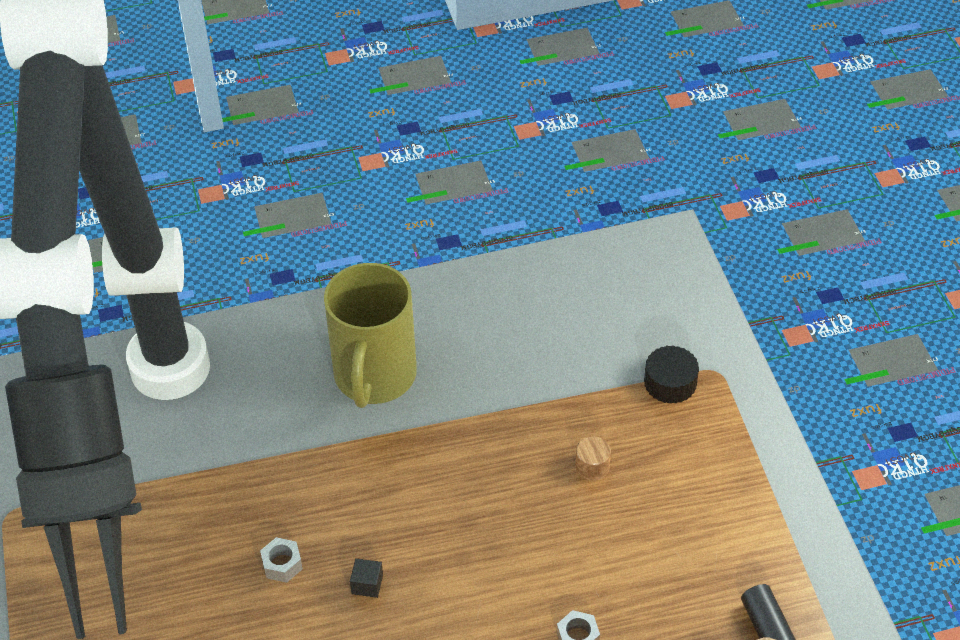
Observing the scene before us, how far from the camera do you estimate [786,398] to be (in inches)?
107.69

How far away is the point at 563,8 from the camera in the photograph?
10.962ft

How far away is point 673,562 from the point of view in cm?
148.3

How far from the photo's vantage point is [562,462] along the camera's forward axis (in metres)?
1.552

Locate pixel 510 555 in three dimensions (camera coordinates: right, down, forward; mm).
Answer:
(27, 206, 1490)

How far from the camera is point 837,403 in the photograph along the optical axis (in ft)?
8.949

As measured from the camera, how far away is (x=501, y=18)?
3.318 m

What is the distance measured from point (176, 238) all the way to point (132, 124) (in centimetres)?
172.6

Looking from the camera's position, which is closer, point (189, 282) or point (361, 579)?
point (361, 579)

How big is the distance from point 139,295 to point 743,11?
6.850 feet

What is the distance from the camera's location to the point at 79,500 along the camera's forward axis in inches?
46.61

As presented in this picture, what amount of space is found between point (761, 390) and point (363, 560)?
41.7 cm

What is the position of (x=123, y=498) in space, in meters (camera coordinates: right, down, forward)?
(-0.252, 0.126, 1.205)

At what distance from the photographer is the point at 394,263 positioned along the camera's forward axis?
2931mm

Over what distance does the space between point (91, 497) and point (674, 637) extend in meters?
0.522

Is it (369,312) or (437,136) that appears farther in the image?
(437,136)

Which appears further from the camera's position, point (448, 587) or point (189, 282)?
point (189, 282)

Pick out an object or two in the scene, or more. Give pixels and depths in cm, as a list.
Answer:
- cube [366,577]: 145.0 cm
- cap [671,374]: 158.3 cm
